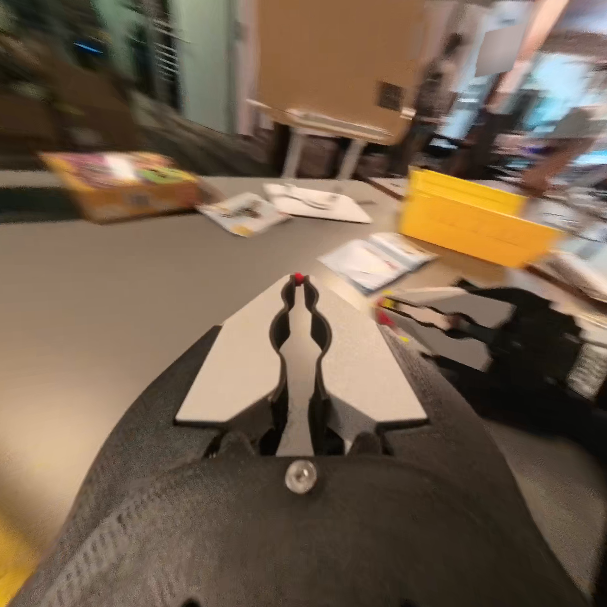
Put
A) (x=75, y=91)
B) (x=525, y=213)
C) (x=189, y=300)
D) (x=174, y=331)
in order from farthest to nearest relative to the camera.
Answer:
(x=75, y=91) → (x=525, y=213) → (x=189, y=300) → (x=174, y=331)

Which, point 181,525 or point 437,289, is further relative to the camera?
point 437,289

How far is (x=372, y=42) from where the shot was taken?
0.460 metres

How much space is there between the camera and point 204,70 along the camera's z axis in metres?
3.487

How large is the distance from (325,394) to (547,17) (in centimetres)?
736.8

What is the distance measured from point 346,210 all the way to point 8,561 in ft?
2.136

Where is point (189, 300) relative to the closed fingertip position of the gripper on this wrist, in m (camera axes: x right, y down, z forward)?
(-0.130, 0.011, 0.139)

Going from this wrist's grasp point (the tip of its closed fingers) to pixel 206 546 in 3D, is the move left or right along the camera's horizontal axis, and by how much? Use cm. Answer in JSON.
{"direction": "left", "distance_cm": 1.6}

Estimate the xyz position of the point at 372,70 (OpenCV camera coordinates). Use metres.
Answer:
(0.131, -0.440, 0.481)

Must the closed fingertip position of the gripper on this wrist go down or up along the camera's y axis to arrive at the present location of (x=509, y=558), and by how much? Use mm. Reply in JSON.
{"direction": "down", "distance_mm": 56}

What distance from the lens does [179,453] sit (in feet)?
0.188

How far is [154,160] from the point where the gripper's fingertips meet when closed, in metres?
0.454

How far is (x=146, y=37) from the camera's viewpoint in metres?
3.945

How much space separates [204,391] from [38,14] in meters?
6.778

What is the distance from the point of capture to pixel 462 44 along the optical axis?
4.885m

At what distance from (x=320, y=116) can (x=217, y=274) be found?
0.347 metres

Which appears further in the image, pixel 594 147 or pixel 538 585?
pixel 594 147

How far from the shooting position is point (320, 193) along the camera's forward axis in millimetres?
657

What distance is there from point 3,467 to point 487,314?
1.180 ft

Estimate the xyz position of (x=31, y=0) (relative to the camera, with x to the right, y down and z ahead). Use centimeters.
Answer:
(-390.6, -434.1, 365.2)

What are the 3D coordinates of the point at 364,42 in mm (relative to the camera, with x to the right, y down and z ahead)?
(110, -464, 454)

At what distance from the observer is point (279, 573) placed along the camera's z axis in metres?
0.039

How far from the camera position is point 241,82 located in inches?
134.04

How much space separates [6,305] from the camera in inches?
9.23

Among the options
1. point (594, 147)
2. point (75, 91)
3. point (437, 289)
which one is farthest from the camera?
point (75, 91)

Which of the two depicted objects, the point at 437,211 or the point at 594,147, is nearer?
the point at 437,211
